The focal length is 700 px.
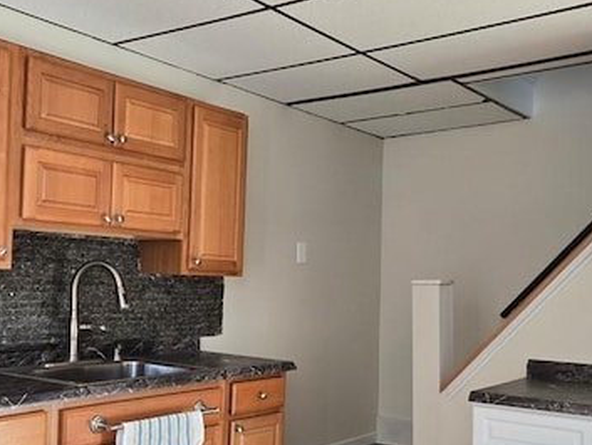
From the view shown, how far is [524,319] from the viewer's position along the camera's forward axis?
3.05 m

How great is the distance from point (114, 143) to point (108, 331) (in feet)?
2.77

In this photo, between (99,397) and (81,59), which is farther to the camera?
(81,59)

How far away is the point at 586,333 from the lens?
2884 millimetres

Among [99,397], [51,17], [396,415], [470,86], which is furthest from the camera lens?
[396,415]

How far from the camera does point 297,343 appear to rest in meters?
4.17

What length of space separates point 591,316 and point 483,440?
0.78 m

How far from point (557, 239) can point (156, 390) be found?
266 centimetres

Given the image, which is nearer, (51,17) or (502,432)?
(502,432)

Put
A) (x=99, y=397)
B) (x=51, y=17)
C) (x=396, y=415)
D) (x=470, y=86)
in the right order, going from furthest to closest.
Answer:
(x=396, y=415), (x=470, y=86), (x=51, y=17), (x=99, y=397)

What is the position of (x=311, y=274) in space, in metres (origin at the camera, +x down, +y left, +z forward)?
(0.32, -0.09, 4.29)

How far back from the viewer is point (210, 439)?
107 inches

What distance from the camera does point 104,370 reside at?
118 inches

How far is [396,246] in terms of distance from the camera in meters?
4.84

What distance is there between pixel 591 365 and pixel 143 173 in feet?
6.60

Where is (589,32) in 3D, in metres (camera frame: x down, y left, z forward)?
(-0.75, -1.18, 2.82)

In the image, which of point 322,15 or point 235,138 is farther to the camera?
point 235,138

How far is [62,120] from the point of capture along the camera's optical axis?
8.61 ft

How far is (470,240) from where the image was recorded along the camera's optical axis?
14.7ft

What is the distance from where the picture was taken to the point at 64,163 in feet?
8.62

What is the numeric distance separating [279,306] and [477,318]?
130cm

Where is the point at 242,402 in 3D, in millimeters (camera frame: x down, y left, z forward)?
(740, 220, 2860)

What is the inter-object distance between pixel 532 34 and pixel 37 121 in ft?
6.33
